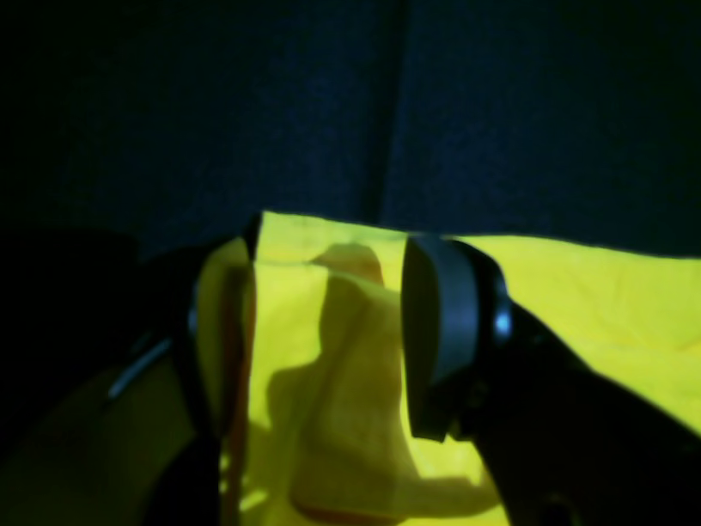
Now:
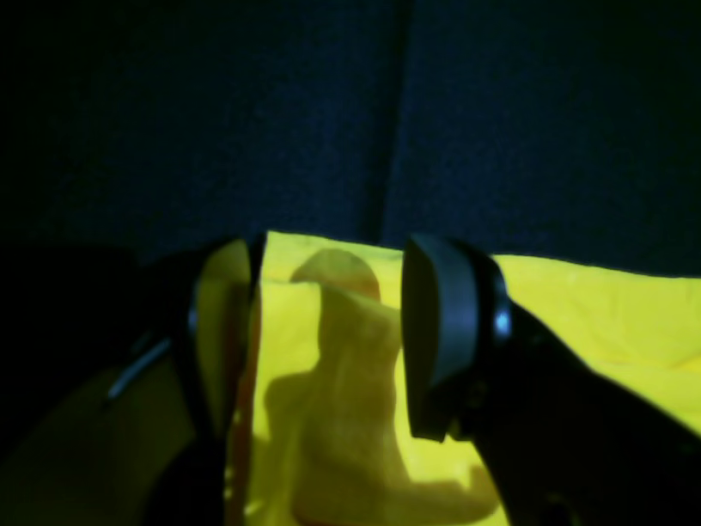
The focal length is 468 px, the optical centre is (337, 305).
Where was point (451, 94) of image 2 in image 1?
[453, 73]
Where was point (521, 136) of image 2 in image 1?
[524, 116]
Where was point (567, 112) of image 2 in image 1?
[571, 91]
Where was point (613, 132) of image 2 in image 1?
[619, 113]
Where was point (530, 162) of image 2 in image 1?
[533, 143]
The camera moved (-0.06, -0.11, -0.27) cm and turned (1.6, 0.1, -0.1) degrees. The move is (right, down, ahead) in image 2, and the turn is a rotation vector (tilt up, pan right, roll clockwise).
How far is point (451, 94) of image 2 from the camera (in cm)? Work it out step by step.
Match in image 1: (453, 73)
Lens distortion: small
Corrected for the turn = (453, 73) rotated by (-1.6, -0.1, 0.1) degrees = (451, 89)
Shift in y = 89 - 94 = -5 px, too small to triangulate
Depth by eye ~ 20.2 cm
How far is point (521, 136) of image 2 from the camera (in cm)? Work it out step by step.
Match in image 1: (524, 116)
Lens distortion: small
Corrected for the turn = (524, 116) rotated by (-1.6, -0.1, 0.1) degrees = (521, 131)
Shift in y = 131 - 136 = -5 px, too small to triangulate
Depth by eye ~ 20.4 cm
